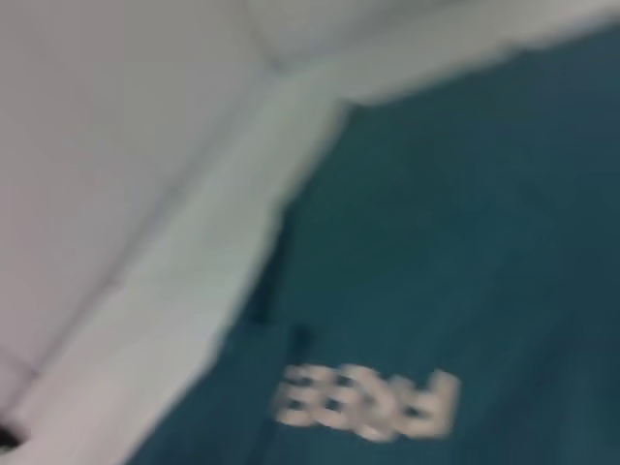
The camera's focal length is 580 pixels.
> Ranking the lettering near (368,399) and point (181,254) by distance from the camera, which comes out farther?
point (181,254)
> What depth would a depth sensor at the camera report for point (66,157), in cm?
approx. 98.6cm
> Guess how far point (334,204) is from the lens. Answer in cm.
approx. 65.7cm
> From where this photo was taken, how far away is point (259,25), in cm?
approx. 121.3cm
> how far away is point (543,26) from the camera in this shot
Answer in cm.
approx. 65.1cm
